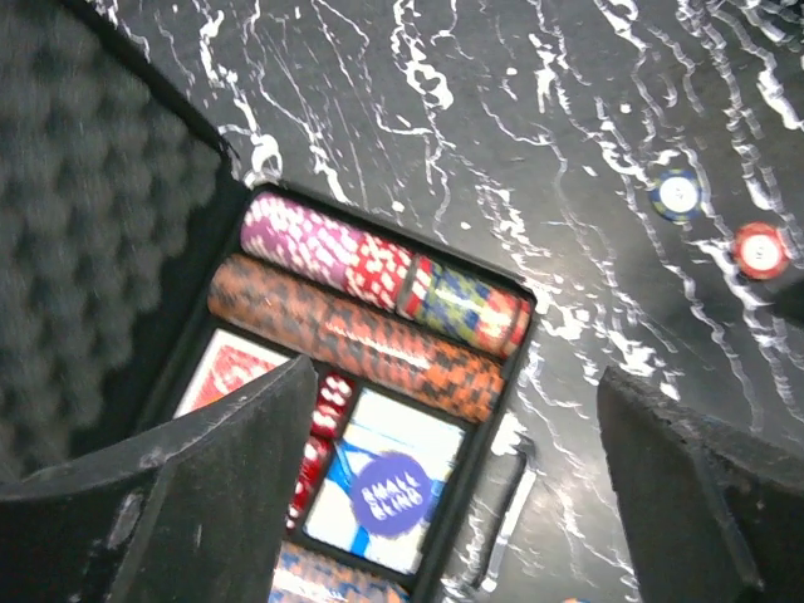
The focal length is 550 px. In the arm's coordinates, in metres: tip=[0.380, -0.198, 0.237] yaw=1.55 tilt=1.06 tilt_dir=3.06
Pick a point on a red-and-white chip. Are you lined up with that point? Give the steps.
Red-and-white chip: pixel (760, 251)
Where the gripper would land, going straight down: (420, 389)
Error right in the image ≈ 0.250 m
Error up in the image ≈ 0.103 m
Image right, in the arm's axes = (cos(yaw), sin(yaw)) = (cos(1.55), sin(1.55)) = (0.021, 1.000)
Image up, in the arm's axes = (-sin(yaw), cos(yaw)) = (-1.000, 0.021)
Move = error right × image right + error up × image up = 0.250 × (0.021, 1.000) + 0.103 × (-1.000, 0.021) = (-0.098, 0.252) m
New position = tip + move = (0.380, -0.198) + (-0.098, 0.252) = (0.282, 0.054) m
Length of the move = √((-0.098)² + 0.252²) = 0.270 m
Lined up (within 0.02 m)? 0.270 ≥ 0.02, so no
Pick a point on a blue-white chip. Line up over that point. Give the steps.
Blue-white chip: pixel (675, 194)
Where the gripper would land, going straight down: (420, 389)
Error right in the image ≈ 0.187 m
Error up in the image ≈ 0.146 m
Image right, in the arm's axes = (cos(yaw), sin(yaw)) = (cos(1.55), sin(1.55)) = (0.021, 1.000)
Image up, in the arm's axes = (-sin(yaw), cos(yaw)) = (-1.000, 0.021)
Move = error right × image right + error up × image up = 0.187 × (0.021, 1.000) + 0.146 × (-1.000, 0.021) = (-0.142, 0.190) m
New position = tip + move = (0.380, -0.198) + (-0.142, 0.190) = (0.238, -0.008) m
Length of the move = √((-0.142)² + 0.190²) = 0.237 m
Lined up already (within 0.02 m)? 0.237 ≥ 0.02, so no
